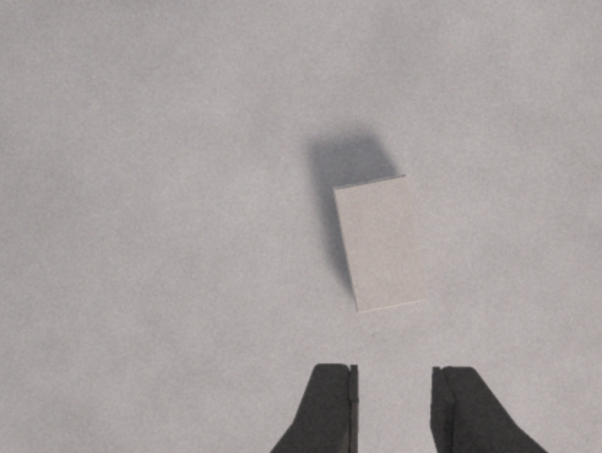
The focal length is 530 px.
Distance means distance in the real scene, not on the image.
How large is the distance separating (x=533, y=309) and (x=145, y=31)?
0.676 feet

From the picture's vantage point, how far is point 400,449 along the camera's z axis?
0.240 m

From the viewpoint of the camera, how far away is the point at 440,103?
0.727 feet

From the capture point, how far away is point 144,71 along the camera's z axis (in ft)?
0.751

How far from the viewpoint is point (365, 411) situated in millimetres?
239

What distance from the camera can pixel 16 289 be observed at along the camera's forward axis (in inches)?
9.58

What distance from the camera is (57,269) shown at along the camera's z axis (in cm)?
24.1

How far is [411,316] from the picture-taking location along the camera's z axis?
0.763 feet

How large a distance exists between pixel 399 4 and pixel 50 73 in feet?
0.488

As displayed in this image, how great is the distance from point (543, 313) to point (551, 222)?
4.1 centimetres

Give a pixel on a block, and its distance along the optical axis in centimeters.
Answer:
[380, 243], 21.3 centimeters

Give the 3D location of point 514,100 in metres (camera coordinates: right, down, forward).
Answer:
(0.091, -0.054, 0.219)

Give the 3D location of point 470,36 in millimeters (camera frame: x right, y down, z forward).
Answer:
(71, -80, 218)

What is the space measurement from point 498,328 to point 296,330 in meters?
0.091

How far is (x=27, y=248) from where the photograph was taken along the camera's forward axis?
241mm
